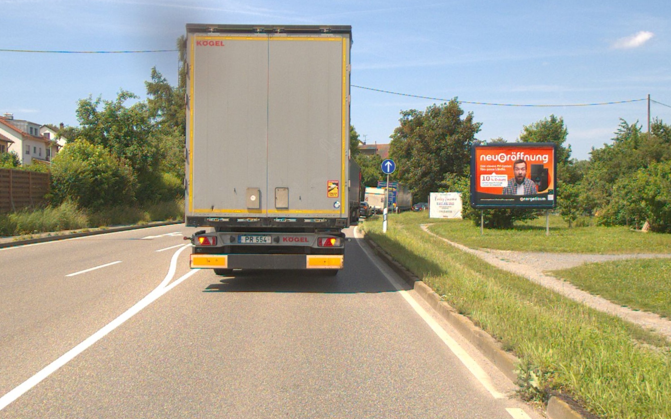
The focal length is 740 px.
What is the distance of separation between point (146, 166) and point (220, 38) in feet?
88.3

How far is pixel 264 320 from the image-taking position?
8966 mm

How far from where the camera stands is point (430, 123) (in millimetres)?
57547

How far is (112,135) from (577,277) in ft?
85.8

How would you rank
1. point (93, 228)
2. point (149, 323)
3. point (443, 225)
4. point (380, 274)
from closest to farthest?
point (149, 323) → point (380, 274) → point (93, 228) → point (443, 225)

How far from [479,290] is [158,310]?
434 cm

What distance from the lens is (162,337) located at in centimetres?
789

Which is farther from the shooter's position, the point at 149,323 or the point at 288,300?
the point at 288,300

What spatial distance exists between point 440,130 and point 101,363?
51.6 m

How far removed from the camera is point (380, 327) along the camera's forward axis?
8604 millimetres

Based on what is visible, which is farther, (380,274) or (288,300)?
(380,274)

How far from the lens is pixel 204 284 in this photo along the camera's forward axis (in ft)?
38.3

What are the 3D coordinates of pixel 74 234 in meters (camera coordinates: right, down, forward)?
(-8.52, 0.78, 23.99)

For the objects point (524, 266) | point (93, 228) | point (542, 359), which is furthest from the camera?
point (93, 228)

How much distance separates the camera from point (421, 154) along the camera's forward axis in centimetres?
5731

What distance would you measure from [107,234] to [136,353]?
19947mm

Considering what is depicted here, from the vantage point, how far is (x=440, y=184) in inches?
2266

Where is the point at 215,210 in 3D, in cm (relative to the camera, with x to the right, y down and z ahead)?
(-184, 1, 1127)

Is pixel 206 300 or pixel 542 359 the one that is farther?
pixel 206 300

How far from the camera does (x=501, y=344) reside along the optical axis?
701 cm

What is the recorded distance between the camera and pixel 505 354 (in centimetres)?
663

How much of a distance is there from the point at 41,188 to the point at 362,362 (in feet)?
76.5

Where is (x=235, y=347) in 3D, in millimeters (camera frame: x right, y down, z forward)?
(-1004, 1317, 7424)
